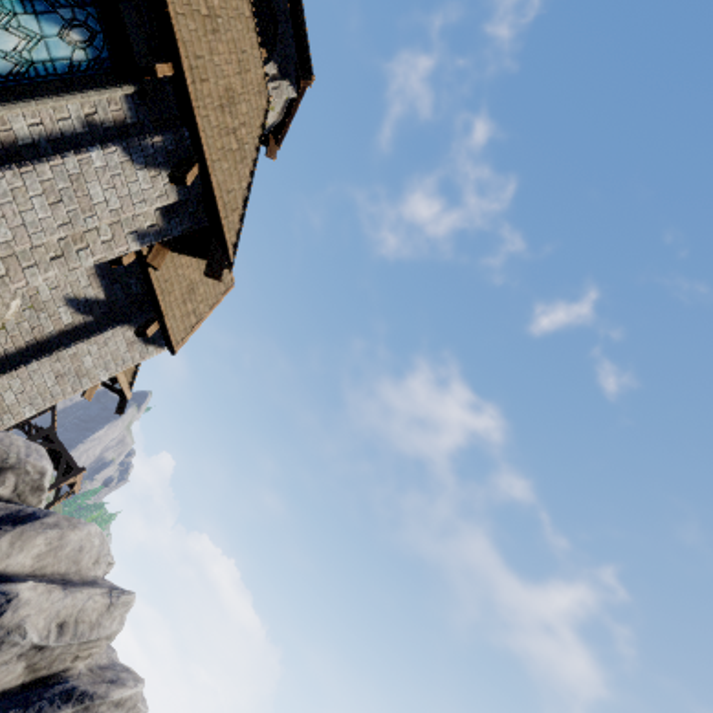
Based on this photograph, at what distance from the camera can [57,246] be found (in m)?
8.26

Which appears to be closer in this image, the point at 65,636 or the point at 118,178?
the point at 65,636

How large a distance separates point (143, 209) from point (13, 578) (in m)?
5.18

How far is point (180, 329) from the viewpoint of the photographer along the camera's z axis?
519 inches

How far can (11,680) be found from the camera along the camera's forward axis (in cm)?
673

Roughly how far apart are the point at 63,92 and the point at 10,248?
216 centimetres

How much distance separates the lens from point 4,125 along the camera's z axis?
750 centimetres

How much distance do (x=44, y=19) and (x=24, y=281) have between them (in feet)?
10.9

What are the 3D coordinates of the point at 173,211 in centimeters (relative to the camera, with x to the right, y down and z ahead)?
(-288, -227, 939)

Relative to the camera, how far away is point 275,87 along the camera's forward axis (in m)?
14.6

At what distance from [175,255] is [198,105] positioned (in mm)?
4689

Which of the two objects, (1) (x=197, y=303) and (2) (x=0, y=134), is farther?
(1) (x=197, y=303)

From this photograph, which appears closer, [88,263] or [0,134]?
[0,134]

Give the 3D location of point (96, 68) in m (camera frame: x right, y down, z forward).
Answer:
(-3.57, -3.95, 8.27)

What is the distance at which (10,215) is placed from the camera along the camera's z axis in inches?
298

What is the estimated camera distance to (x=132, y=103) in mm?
8566

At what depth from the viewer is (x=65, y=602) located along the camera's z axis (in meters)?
6.96

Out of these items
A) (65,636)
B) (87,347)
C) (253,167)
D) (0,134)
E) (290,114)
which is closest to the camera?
(65,636)

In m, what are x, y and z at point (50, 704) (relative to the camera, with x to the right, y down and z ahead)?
(-3.56, 4.05, 6.88)

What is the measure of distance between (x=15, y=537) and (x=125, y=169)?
16.6 ft

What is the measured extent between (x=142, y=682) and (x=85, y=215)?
21.0ft

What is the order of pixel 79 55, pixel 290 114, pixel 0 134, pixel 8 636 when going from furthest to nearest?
pixel 290 114
pixel 79 55
pixel 0 134
pixel 8 636

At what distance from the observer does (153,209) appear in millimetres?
9137
